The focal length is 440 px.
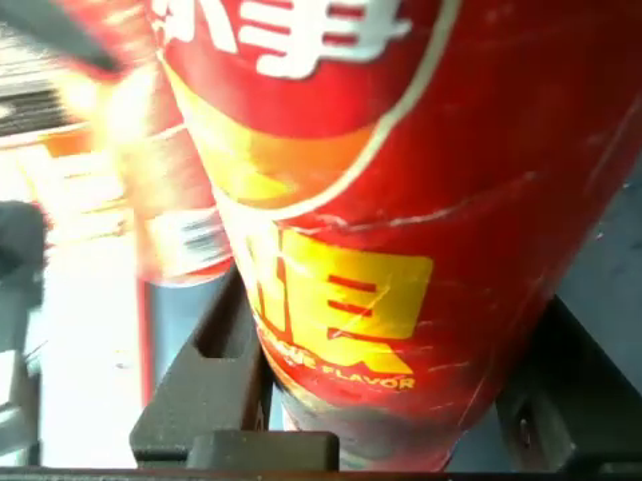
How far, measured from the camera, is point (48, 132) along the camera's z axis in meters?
0.63

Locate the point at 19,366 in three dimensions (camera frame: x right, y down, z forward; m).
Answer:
(-0.260, 0.109, 0.391)

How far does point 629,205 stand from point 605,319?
76 millimetres

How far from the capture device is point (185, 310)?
287mm

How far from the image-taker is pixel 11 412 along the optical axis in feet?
1.19

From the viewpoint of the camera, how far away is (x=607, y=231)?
0.27 m

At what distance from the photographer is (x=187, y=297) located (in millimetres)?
292

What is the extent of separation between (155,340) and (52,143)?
0.51 metres

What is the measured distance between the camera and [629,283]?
0.26 metres

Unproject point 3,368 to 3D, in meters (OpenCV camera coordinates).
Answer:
(-0.268, 0.108, 0.383)

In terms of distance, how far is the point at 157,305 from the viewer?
29.1 cm

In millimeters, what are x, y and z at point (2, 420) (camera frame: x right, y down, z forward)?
(-251, 142, 357)

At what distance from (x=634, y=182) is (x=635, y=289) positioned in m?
0.07

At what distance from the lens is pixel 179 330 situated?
27.8 cm

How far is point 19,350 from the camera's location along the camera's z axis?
403mm
